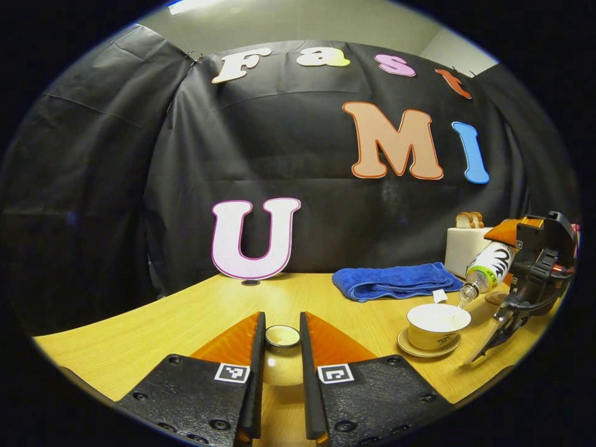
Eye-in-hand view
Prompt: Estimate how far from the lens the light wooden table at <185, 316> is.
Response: Around 267 mm.

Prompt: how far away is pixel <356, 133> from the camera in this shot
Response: Approximately 578 mm.

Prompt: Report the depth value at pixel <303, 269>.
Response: It's 643 mm away.

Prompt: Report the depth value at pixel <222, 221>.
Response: It's 612 mm away.

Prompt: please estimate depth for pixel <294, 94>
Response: Pixel <294, 94> sits about 600 mm away.

